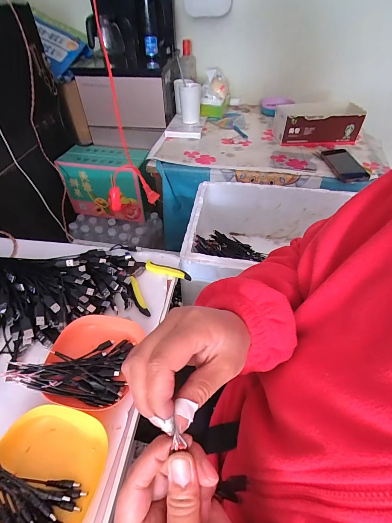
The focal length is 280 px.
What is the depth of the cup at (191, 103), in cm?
100.4
